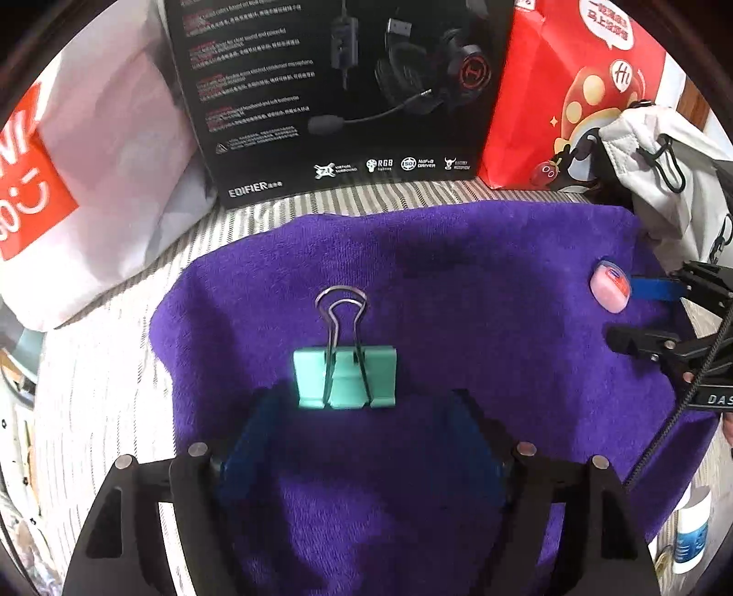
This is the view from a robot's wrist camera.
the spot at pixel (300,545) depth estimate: 0.090 m
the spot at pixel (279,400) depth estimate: 0.117 m
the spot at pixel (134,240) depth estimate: 0.135 m
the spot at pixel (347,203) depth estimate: 0.193 m
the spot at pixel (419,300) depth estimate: 0.146 m
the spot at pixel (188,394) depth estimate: 0.094 m
